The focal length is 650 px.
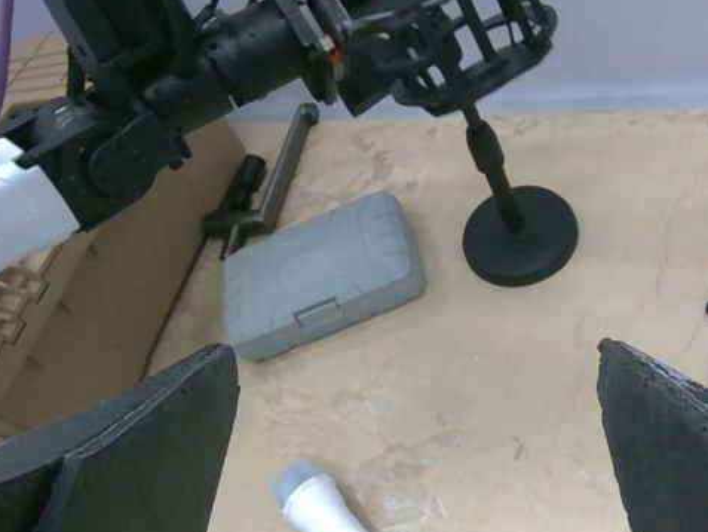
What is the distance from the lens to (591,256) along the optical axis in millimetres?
563

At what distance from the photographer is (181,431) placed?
115 millimetres

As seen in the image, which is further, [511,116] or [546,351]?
[511,116]

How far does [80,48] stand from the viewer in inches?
15.45

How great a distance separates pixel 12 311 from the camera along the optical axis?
0.55 metres

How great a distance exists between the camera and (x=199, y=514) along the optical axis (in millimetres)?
124

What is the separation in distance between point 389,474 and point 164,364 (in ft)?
0.98

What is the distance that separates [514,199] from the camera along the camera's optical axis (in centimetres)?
56.3

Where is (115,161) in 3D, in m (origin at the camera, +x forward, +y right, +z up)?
(0.413, -0.145, 0.064)

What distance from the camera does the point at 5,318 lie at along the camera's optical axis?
54.3cm

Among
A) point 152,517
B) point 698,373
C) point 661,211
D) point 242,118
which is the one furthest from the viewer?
point 242,118

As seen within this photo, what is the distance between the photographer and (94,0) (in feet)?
1.24

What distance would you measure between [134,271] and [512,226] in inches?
15.15

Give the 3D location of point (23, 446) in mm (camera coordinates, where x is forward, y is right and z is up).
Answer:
(90, -44, -24)

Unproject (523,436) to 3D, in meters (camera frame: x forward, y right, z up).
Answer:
(0.499, 0.135, -0.135)

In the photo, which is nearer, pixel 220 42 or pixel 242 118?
pixel 220 42

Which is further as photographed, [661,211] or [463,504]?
[661,211]

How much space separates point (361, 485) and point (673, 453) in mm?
463

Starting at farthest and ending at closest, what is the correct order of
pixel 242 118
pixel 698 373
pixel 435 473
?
pixel 242 118 > pixel 435 473 > pixel 698 373

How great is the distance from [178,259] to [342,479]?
331mm

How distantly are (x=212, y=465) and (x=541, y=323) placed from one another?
0.46 m

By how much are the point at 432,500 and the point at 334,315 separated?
0.19m

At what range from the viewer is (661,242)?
1.776ft
